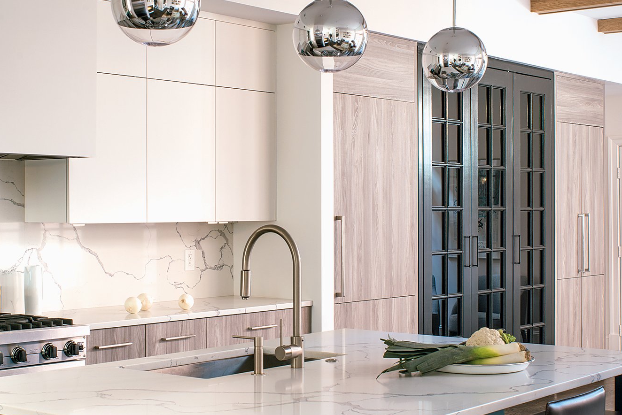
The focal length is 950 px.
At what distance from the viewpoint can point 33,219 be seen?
461 cm

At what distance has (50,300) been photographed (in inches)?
188

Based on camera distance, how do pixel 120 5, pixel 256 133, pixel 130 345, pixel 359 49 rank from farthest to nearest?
pixel 256 133
pixel 130 345
pixel 359 49
pixel 120 5

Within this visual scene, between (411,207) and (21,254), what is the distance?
2.62m

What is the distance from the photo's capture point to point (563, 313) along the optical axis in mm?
8041

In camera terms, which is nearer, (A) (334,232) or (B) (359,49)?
(B) (359,49)

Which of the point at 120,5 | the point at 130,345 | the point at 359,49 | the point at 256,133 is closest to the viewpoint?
the point at 120,5

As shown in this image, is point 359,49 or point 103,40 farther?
point 103,40

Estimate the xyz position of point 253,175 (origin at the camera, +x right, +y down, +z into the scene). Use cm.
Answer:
(-33, -18, 550)

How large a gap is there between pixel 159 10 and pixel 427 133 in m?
4.10

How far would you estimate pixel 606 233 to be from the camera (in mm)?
9557

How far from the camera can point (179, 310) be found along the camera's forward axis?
16.2 ft

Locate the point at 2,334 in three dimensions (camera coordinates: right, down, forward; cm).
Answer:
(-128, 53, 386)

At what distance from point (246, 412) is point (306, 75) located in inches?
136

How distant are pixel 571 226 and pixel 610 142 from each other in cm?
179

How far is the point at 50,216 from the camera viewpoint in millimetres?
4516

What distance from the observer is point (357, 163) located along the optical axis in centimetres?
574

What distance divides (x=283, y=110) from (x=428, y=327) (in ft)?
5.92

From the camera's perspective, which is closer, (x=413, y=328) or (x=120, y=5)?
(x=120, y=5)

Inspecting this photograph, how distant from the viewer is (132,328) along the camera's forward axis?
14.6ft

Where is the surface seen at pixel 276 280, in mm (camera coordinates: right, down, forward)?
(-209, 437, 5631)

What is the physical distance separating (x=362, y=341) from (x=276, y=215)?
79.3 inches

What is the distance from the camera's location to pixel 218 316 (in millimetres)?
4879
